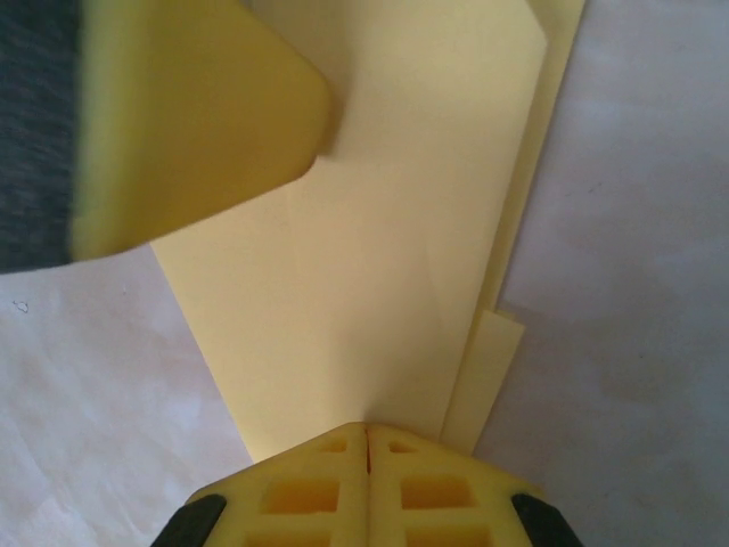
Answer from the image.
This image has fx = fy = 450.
The picture puts point (581, 145) at a depth of 70 mm.
The vector from point (23, 293) to point (325, 294) has a length of 108 mm.
The distance from the camera to point (373, 329) is 89 mm.
Seen from the camera, point (23, 293) lies further off than point (494, 248) by about 61 mm.
